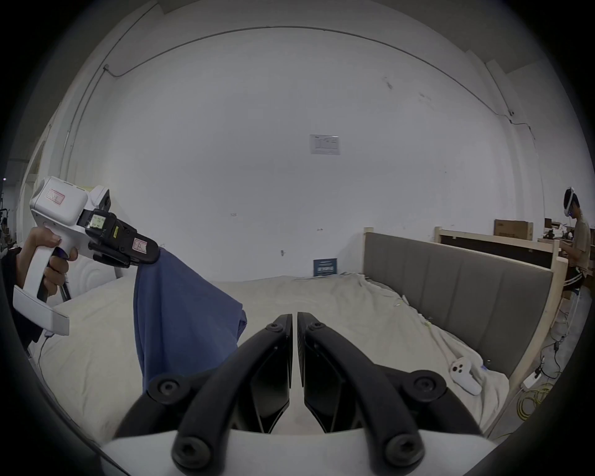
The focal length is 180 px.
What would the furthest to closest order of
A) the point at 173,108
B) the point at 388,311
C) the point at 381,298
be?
the point at 173,108, the point at 381,298, the point at 388,311

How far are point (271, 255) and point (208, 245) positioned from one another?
467mm

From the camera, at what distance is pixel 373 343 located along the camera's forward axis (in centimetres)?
46.3

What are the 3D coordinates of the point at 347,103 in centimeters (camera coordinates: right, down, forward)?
(41.1, -111.9, 115.0)

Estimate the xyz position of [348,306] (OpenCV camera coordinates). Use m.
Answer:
(0.222, 0.302, 0.720)

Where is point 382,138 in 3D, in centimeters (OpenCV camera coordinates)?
(70.6, -82.8, 120.6)

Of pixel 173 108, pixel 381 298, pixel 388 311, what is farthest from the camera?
pixel 173 108

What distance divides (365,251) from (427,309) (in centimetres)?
66.6

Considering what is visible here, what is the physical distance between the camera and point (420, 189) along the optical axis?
1.277m

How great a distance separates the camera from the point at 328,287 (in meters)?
0.974

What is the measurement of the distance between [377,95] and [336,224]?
4.256ft

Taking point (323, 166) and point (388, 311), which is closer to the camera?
point (388, 311)

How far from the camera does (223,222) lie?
116.9cm

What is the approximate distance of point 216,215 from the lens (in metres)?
1.159

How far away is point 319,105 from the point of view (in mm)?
1136

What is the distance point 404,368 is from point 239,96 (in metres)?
1.832

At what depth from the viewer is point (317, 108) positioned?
3.737ft

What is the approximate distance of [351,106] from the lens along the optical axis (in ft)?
3.792

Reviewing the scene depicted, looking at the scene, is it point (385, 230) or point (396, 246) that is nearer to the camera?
point (396, 246)

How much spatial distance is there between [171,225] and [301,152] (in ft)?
3.707

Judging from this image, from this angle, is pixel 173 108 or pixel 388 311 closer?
pixel 388 311

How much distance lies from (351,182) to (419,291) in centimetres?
90.5

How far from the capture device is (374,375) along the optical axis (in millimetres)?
46
